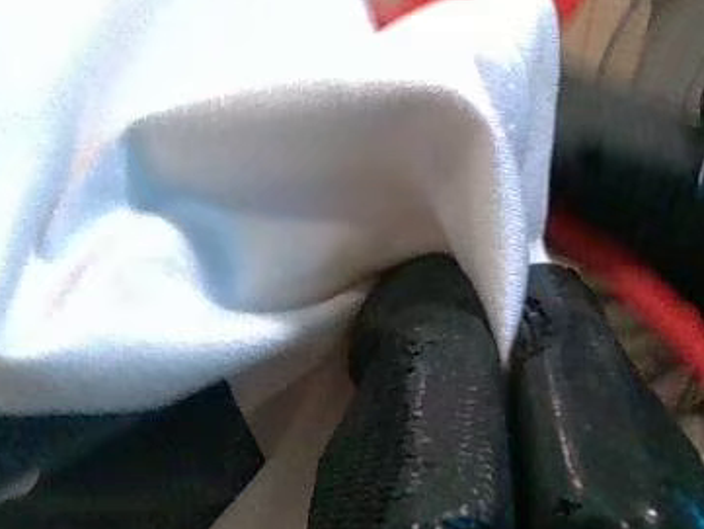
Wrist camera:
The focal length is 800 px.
camera depth of point 213,278 - 8 centimetres
depth of point 238,141 - 8 centimetres
depth at point 219,467 - 10 centimetres
